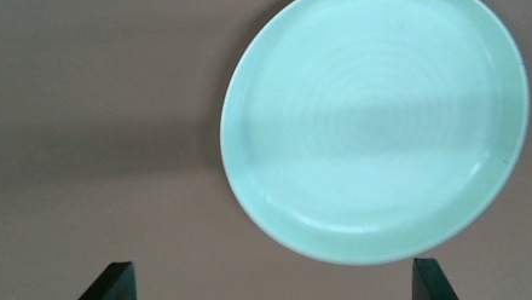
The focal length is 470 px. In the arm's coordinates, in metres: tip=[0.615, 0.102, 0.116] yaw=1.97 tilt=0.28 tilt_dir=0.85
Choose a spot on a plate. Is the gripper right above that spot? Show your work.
Plate: at (376, 108)
Spot straight below the gripper: (261, 126)
Gap right in the image ≈ 0.071 m
Gap up in the image ≈ 0.007 m
Image right, in the arm's axes = (cos(yaw), sin(yaw)) = (cos(1.97), sin(1.97)) = (-0.389, 0.921)
Image up, in the arm's axes = (-sin(yaw), cos(yaw)) = (-0.921, -0.389)
Move = gap right × image right + gap up × image up = 0.071 × (-0.389, 0.921) + 0.007 × (-0.921, -0.389) = (-0.034, 0.063) m
Target = tip + move = (0.615, 0.102) + (-0.034, 0.063) = (0.581, 0.165) m
Length of the move = √((-0.034)² + 0.063²) = 0.072 m
Lined up (within 0.02 m)? 0.072 ≥ 0.02, so no
